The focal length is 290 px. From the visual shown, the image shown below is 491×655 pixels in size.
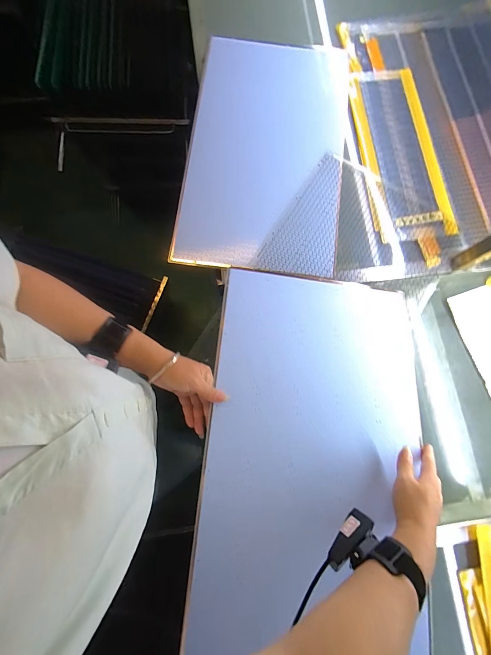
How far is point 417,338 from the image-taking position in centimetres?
59.7

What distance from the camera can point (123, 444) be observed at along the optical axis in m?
0.31

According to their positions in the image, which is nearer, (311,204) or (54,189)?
(311,204)

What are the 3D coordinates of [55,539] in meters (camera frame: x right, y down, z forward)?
(-0.126, 0.140, 0.192)

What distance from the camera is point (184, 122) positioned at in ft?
3.00

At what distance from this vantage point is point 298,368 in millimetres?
491

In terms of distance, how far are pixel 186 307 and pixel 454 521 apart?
1.26 metres

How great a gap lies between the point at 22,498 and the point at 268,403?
32.9 centimetres

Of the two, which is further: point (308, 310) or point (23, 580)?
point (308, 310)

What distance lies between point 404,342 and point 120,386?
0.52 metres

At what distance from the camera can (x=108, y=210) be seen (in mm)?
1467

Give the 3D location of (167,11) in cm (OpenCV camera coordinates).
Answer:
(-28.2, -115.0, 105.5)

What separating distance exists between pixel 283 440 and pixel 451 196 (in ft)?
2.14

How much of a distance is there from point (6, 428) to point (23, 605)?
3.91 inches

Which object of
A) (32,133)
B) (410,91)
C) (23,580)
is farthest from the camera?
(32,133)

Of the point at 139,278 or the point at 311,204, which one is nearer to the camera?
the point at 311,204

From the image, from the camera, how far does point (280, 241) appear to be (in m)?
0.62

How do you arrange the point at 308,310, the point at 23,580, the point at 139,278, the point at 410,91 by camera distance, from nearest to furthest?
the point at 23,580, the point at 308,310, the point at 410,91, the point at 139,278

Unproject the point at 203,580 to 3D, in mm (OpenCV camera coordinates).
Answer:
(-57, 346, 396)

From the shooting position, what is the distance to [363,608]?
26.6 centimetres

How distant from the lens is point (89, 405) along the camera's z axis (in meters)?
0.26

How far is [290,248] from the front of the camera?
0.62m

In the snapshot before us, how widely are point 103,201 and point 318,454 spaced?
1.56 metres
